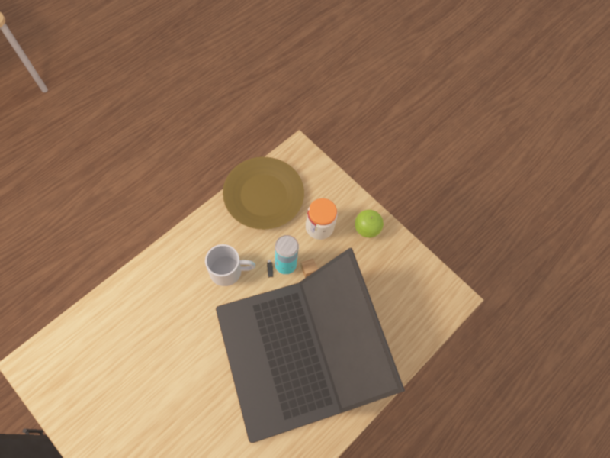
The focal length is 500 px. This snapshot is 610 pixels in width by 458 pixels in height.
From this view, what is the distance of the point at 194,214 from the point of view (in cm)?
127.8

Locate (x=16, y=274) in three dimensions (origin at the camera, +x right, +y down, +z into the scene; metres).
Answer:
(-1.217, 0.191, 2.124)

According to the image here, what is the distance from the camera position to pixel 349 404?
1.081 metres

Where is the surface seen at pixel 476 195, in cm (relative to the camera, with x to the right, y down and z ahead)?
(81.8, -15.8, 239.4)

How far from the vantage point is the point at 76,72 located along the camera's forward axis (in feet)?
8.335

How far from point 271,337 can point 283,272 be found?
0.157 m

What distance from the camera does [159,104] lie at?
2.492m

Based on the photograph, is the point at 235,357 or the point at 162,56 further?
the point at 162,56

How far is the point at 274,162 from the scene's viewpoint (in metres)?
1.330

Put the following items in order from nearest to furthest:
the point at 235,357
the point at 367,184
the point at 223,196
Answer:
the point at 235,357 → the point at 223,196 → the point at 367,184

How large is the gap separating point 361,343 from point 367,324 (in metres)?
0.045

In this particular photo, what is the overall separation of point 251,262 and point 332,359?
0.944 feet

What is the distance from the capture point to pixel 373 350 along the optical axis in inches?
40.65

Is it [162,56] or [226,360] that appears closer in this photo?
[226,360]

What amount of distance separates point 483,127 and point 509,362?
116.6 centimetres

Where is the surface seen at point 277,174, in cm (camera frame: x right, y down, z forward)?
(-7.3, -14.4, 132.8)

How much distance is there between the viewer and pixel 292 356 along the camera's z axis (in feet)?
3.750

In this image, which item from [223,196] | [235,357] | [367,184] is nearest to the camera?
[235,357]

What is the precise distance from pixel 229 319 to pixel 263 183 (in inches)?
14.46

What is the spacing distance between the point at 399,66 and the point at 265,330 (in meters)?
1.959

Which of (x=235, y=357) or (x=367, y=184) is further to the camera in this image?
(x=367, y=184)

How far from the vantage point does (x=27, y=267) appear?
213.8cm

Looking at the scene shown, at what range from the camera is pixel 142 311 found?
117.5 centimetres
